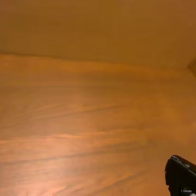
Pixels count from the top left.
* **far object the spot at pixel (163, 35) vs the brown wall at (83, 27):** The spot at pixel (163, 35).
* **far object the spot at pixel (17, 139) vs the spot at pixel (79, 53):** The spot at pixel (79, 53).
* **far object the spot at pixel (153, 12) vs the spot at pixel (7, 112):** The spot at pixel (153, 12).
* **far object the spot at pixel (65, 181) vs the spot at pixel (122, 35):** The spot at pixel (122, 35).
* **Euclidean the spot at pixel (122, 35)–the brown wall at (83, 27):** 19.0 centimetres.
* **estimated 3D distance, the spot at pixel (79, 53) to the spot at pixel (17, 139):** 46.8 centimetres.
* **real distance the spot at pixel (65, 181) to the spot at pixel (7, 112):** 29.4 centimetres.
